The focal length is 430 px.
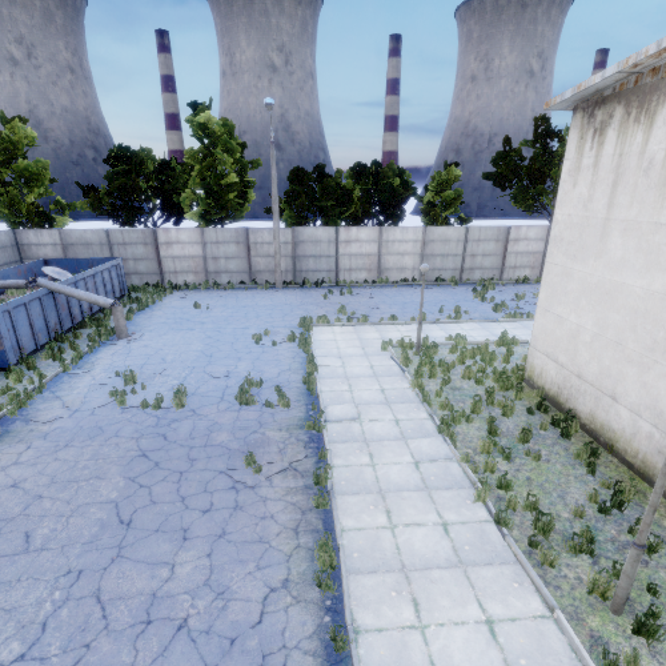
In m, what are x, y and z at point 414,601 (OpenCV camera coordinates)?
(1.27, 4.18, 6.34)

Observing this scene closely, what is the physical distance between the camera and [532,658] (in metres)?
5.52

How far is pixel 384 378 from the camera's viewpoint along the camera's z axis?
14399 millimetres

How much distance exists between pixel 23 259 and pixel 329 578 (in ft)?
97.7

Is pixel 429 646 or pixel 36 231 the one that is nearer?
pixel 429 646

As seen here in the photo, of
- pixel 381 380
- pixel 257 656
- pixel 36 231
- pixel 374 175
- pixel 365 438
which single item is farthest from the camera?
pixel 374 175

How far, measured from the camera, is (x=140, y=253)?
27757mm

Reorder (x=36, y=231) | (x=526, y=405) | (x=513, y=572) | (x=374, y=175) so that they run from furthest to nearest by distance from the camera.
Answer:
1. (x=374, y=175)
2. (x=36, y=231)
3. (x=526, y=405)
4. (x=513, y=572)

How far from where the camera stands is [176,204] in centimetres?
3209

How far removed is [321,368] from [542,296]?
24.6 feet

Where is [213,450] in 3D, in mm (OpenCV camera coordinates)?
(-2928, 2917, 10252)

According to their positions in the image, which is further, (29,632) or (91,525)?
(91,525)

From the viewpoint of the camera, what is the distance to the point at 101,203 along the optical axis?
103ft

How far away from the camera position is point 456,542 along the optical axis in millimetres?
7484

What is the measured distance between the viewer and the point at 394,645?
568 cm

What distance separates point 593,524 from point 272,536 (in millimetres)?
6113

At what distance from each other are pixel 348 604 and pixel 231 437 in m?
5.67

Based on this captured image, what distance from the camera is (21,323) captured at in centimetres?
1569

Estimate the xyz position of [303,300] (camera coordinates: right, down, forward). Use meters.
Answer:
(-1.75, -1.83, 25.05)

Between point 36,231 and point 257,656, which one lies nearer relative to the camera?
point 257,656

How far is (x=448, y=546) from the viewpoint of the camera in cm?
739

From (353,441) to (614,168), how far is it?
29.3 feet

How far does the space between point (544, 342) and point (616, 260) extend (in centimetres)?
349
